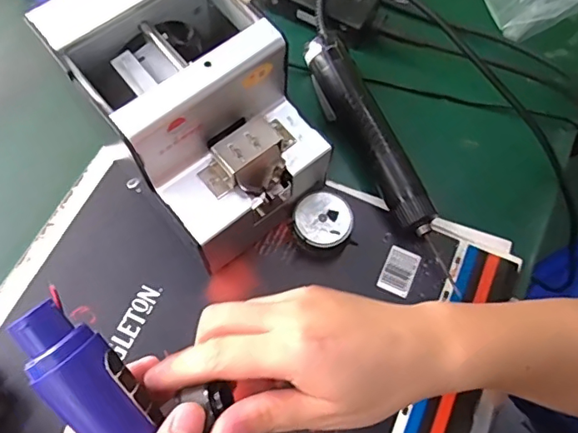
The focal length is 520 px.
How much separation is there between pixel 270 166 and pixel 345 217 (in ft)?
0.275

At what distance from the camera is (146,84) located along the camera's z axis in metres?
0.344

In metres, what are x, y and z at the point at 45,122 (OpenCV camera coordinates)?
(-0.220, -0.085, 0.469)

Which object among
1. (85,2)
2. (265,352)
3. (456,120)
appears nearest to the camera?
(265,352)

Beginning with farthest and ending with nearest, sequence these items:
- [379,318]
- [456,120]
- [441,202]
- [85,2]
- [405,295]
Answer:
[441,202]
[456,120]
[405,295]
[85,2]
[379,318]

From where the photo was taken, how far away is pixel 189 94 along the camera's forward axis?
32.7 cm

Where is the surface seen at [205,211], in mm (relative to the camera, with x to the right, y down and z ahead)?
(-59, -4, 365)

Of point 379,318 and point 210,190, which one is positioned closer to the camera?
point 379,318

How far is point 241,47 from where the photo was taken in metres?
0.336

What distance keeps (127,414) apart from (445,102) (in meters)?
0.385

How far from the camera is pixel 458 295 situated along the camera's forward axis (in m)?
0.412

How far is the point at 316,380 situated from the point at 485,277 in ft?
0.732

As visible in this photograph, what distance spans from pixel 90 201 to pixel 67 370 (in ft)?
0.705

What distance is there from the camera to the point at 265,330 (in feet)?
0.928

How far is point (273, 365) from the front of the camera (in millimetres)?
265

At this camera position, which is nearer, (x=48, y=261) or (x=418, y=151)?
(x=48, y=261)

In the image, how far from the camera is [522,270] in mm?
427

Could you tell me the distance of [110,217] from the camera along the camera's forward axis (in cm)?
44.4

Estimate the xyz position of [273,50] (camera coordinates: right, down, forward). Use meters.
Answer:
(-0.010, -0.111, 0.345)

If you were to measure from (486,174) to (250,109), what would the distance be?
0.816ft

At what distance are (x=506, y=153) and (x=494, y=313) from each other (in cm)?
20.0

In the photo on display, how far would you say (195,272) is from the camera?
0.423 m
